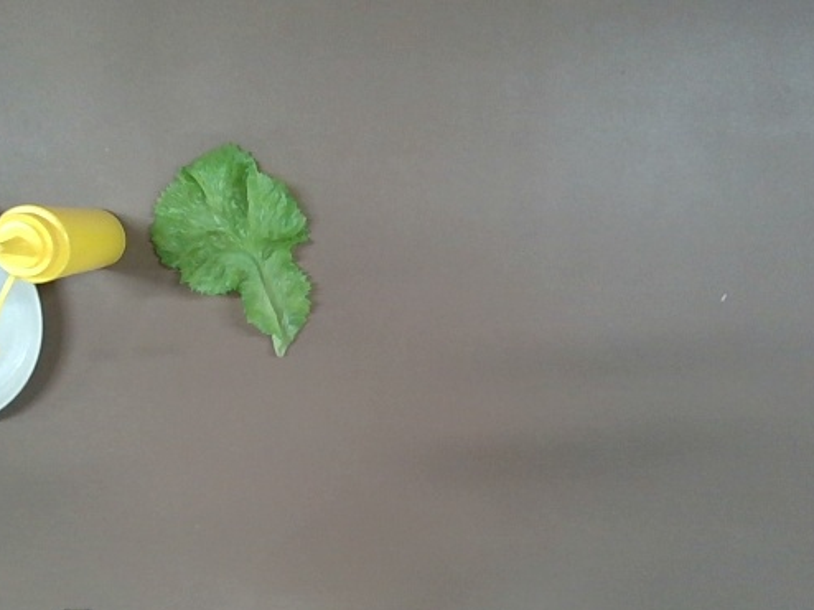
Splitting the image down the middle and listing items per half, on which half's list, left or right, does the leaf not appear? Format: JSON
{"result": "right"}
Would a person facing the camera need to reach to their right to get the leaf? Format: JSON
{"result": "yes"}
